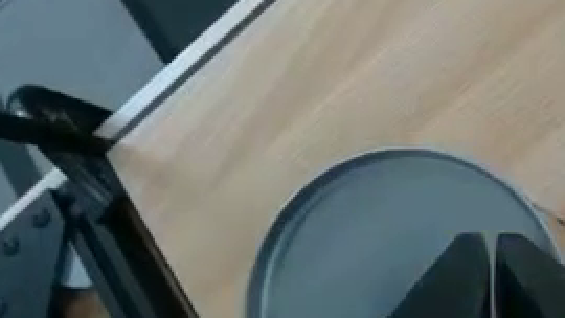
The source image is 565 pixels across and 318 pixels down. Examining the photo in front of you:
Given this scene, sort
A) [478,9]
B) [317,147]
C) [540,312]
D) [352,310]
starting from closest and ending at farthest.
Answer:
[540,312] < [352,310] < [478,9] < [317,147]

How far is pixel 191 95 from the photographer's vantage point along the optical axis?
0.937 ft

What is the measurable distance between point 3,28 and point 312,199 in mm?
1579

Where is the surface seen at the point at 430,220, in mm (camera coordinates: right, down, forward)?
(30, 13, 136)

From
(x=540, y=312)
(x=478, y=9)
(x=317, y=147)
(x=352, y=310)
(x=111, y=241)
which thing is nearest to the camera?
(x=540, y=312)

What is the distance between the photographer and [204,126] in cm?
28.0

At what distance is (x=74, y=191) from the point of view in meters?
0.33

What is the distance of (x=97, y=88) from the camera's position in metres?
1.44

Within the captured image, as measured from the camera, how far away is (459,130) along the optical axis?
231mm

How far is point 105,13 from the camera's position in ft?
4.82

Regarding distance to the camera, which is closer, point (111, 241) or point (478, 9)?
point (478, 9)

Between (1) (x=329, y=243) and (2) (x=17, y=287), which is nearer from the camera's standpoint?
(1) (x=329, y=243)

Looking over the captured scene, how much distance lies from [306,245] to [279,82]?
129mm

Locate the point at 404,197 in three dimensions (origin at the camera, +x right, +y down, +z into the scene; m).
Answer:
(0.026, 0.008, 0.139)

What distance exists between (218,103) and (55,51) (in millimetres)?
1320

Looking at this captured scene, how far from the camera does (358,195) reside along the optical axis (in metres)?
0.14

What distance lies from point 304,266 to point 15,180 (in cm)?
143.5

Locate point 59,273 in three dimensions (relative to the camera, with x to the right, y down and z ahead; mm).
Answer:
(-96, 51, 329)

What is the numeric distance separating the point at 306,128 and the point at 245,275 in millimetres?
59

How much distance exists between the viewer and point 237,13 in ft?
1.09

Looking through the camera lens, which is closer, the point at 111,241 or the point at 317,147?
the point at 317,147

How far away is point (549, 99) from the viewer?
0.22 meters

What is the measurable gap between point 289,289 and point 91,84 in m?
1.36
